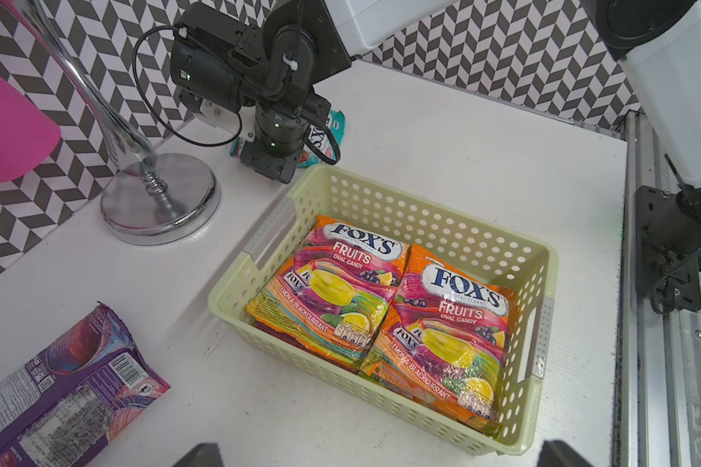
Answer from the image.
Question: Are my fingertips within 24 inches of the purple candy bag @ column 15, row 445?
Answer: yes

Question: Relative to my gripper, is the pale green basket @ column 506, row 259 on the left or the right?
Answer: right

Question: Along the direction of approach, how far does the pale green basket lie ahead of the tips, in inches? No need to be exact. Leave out the unit.
Answer: 11

